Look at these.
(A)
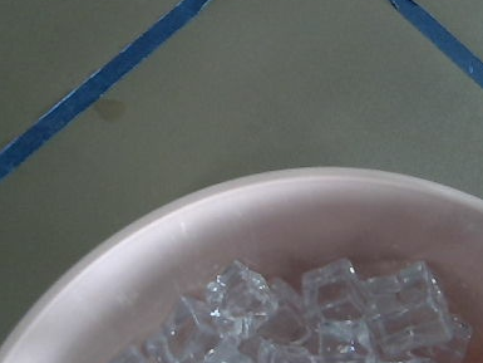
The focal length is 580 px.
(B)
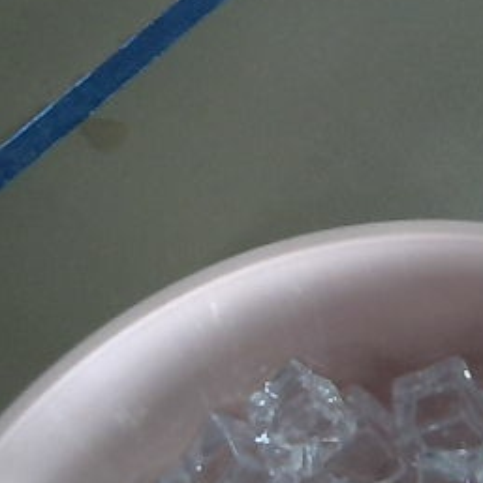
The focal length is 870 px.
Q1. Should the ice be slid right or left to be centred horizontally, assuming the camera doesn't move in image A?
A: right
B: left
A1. B

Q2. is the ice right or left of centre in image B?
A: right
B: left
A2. A

